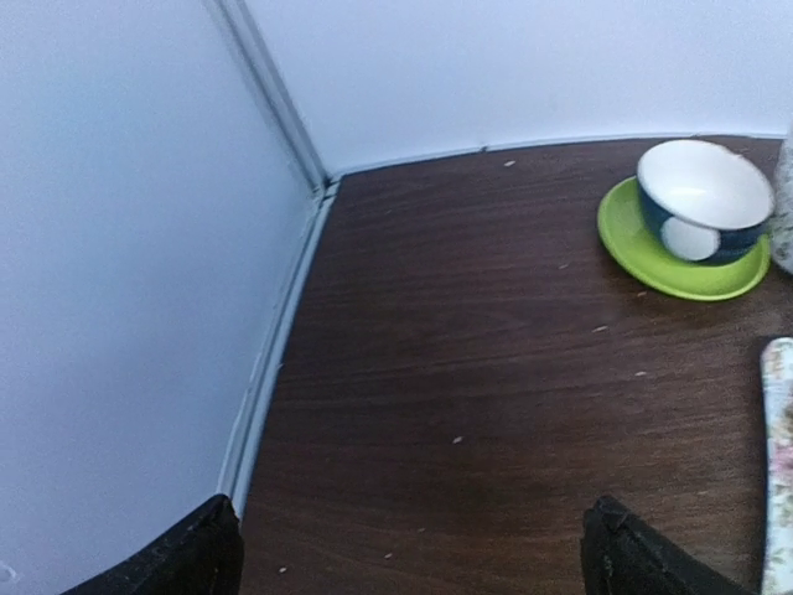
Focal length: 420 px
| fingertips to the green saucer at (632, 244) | 29.3 cm |
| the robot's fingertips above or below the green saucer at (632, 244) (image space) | below |
